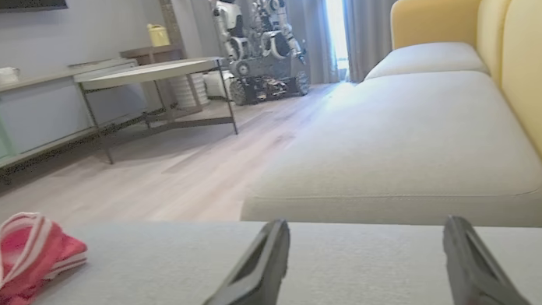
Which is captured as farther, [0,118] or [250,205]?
[0,118]

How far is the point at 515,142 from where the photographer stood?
0.670 m

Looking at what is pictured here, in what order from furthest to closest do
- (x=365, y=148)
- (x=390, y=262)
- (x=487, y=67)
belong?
(x=487, y=67), (x=365, y=148), (x=390, y=262)

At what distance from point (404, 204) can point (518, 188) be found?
0.182m

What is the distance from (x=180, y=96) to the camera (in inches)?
139.08

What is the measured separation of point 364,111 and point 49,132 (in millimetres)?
2065

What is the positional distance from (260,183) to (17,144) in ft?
6.616

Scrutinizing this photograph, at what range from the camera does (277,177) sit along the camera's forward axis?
0.730 metres

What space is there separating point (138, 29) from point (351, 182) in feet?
10.938

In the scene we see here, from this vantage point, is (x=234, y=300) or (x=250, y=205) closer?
(x=234, y=300)

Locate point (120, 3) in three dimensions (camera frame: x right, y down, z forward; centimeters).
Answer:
(-113.8, -114.6, 345.1)

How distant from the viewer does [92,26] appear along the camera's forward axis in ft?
10.546

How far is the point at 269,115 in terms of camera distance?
9.760 feet

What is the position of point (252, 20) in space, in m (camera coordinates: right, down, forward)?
(-0.143, -1.188, 3.768)

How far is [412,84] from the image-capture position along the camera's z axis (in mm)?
1291

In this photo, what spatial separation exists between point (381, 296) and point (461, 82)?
1.110 m

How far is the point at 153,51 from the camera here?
313.1 centimetres

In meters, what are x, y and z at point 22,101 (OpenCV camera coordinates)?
(-1.280, -0.254, 2.366)

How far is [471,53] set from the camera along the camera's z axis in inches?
76.12

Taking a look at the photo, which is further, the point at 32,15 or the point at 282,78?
the point at 282,78

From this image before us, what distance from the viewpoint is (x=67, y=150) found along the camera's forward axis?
295.3cm

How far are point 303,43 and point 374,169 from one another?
3.361 meters

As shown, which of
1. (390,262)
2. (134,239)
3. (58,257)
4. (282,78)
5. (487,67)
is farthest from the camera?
(282,78)
